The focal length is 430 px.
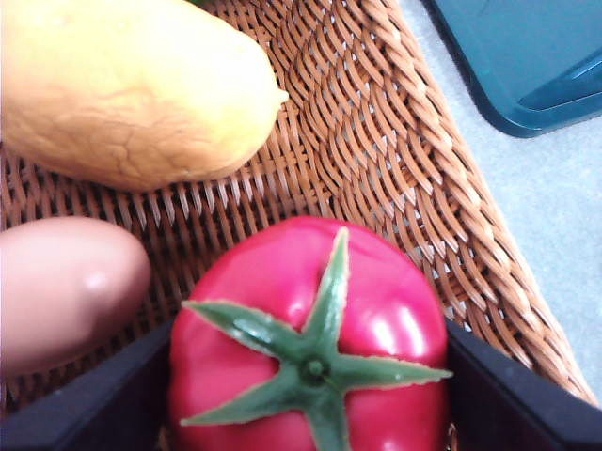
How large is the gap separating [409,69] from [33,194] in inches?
5.82

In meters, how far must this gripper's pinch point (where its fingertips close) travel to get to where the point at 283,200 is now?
0.073

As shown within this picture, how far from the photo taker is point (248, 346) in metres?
0.094

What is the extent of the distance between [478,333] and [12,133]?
158 mm

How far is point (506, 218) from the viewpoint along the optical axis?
21.0 cm

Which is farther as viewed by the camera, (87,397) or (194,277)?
(194,277)

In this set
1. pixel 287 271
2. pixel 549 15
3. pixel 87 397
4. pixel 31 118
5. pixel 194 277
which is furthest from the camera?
pixel 549 15

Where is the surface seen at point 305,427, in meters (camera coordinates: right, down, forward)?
(-0.001, 0.043, 0.090)

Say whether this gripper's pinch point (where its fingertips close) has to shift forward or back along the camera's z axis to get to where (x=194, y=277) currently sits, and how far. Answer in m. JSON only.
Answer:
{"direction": "forward", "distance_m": 0.045}

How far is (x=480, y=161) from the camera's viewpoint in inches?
8.57

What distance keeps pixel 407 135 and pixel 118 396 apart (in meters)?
0.117

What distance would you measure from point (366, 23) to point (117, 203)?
0.385ft

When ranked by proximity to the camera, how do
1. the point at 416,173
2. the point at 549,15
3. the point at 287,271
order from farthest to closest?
the point at 549,15, the point at 416,173, the point at 287,271

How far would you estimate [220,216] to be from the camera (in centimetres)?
17.4

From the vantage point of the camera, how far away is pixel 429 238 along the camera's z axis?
14.9cm

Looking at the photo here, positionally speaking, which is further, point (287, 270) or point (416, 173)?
point (416, 173)

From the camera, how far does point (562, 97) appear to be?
234 millimetres

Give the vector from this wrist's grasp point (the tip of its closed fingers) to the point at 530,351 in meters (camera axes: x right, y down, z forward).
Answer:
(0.063, 0.007, 0.001)

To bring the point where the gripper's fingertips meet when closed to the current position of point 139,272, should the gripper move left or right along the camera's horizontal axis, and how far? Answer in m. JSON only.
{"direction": "left", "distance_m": 0.055}

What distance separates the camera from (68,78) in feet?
0.398

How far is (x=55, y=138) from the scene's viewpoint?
0.420 feet

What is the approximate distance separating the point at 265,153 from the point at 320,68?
0.043 metres

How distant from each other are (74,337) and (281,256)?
70 millimetres

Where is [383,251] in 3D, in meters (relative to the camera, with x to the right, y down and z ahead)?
(0.019, 0.007, 0.110)

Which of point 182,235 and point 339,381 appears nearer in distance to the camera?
point 339,381

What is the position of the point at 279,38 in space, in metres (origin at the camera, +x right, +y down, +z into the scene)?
(-0.013, -0.087, 0.199)

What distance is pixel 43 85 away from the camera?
0.399 ft
